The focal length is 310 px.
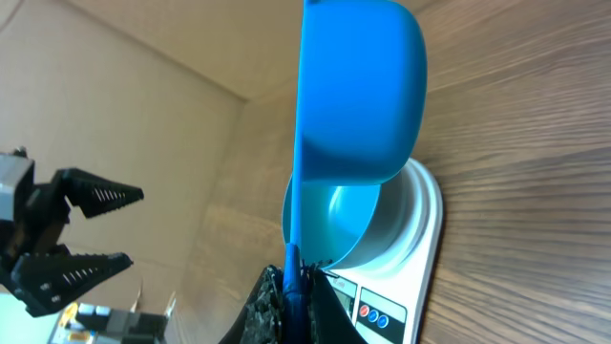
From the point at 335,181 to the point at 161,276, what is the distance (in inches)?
40.40

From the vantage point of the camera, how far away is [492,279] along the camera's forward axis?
10.54 inches

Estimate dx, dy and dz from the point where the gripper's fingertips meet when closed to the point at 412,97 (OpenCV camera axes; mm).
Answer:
(36, -59, 7)

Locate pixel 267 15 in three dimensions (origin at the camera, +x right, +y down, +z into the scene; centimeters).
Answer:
(-7.0, -30.6, 61.1)

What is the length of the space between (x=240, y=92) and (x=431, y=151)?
79.2 centimetres

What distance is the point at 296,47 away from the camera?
0.687 meters

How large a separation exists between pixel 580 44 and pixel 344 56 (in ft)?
0.997

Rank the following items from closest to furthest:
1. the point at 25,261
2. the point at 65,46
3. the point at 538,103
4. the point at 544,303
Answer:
the point at 544,303 < the point at 25,261 < the point at 538,103 < the point at 65,46

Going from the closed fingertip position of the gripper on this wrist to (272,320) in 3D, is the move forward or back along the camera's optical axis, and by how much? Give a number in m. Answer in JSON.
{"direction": "back", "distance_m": 0.029}

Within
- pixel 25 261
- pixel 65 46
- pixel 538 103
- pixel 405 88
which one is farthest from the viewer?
pixel 65 46

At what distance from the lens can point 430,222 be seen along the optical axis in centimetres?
31.1

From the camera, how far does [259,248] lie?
0.640m

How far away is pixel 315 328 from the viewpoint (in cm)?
6.1

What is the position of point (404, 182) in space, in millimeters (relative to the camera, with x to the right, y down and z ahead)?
(103, 13, 316)

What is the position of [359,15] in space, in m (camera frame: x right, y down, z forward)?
(0.018, -0.050, 0.099)

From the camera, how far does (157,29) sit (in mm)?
784

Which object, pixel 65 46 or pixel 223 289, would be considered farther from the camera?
pixel 65 46

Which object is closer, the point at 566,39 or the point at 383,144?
the point at 383,144

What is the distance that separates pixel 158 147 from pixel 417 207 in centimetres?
86.9

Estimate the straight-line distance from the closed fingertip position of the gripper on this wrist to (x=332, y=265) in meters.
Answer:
0.201

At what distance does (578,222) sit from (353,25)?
25.0 centimetres

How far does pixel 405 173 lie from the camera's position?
12.94 inches

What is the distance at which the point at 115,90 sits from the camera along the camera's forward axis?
35.00 inches

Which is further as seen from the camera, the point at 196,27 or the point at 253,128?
the point at 253,128

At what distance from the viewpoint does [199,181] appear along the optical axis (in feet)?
3.400

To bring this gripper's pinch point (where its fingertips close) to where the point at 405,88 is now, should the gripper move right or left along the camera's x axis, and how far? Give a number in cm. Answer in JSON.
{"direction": "right", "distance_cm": 3.3}

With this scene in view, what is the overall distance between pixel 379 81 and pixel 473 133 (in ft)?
0.921
